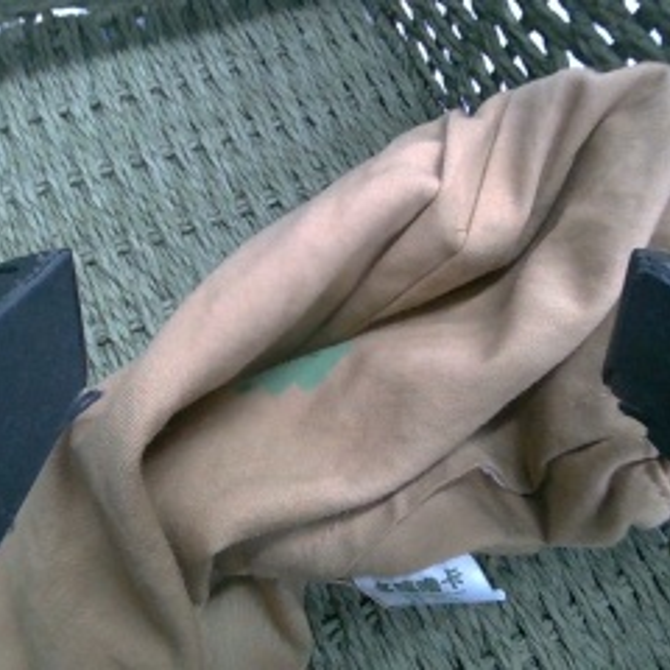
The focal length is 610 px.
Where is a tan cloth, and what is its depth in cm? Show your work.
Pixel: (372, 378)
Edge pixels: (249, 242), (461, 553)
Apparent size = sqrt((461 - 249)^2 + (553 - 242)^2) = 376 px
True size ≈ 7.2 cm
Distance = focal length * true size / apparent size = 610 * 7.2 / 376 = 11.7 cm
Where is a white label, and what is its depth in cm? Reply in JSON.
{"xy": [428, 584], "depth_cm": 11.5}
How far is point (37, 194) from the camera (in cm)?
18.5
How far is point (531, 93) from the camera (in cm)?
12.6
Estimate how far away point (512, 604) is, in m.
0.164
